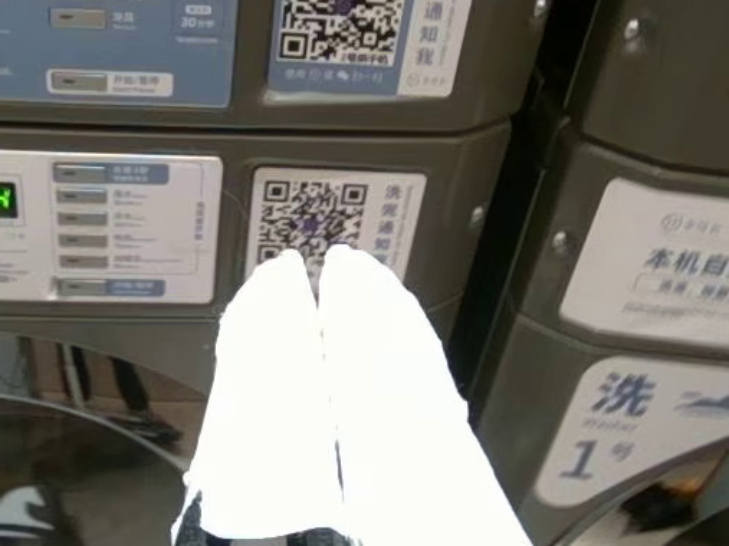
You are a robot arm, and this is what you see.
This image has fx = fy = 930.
Distance between the point at (x=702, y=255) and the point at (x=590, y=516) please
(in centimeters) 24.6 centimetres
For the point at (x=702, y=255) and the point at (x=590, y=516), which is farther from the camera? the point at (x=590, y=516)
Estimate the true distance between the point at (x=521, y=201) and the point at (x=626, y=469). (in centimeters) 22.1 centimetres
please estimate depth for the point at (x=642, y=384)
(in centimeters) 65.2 centimetres
So how far away from us is the point at (x=52, y=239) in this picture in centimeters? 53.4 centimetres
Tell me the distance from the camera to the point at (x=352, y=6). (in centimeters) 48.5 centimetres
Is the point at (x=626, y=469) more distant from the camera than 100 centimetres? (Y/N) N
